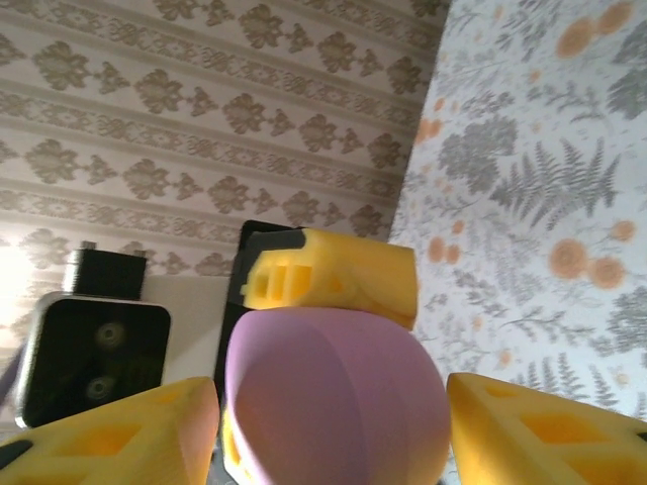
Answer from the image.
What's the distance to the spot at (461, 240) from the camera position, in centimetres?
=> Roughly 54.4 cm.
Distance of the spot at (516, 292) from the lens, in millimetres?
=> Roughly 445 mm.
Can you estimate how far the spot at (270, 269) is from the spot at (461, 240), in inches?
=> Roughly 18.4 in.
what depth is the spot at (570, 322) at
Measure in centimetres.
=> Roughly 37.7 cm.
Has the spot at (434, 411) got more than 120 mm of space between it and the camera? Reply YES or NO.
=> NO.
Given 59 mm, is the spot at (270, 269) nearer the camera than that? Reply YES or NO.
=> NO.
